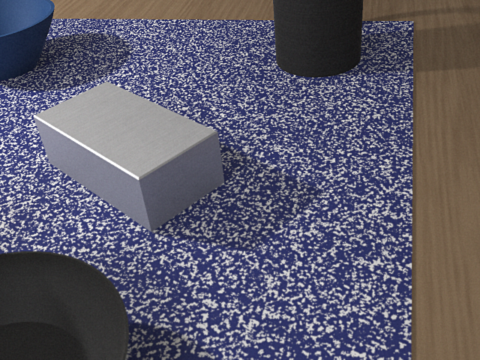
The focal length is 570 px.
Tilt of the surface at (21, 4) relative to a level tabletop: 63 deg
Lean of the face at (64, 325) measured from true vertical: 49 deg
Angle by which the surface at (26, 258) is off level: 68 deg
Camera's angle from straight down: 53 deg
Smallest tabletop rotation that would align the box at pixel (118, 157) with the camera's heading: 42 deg
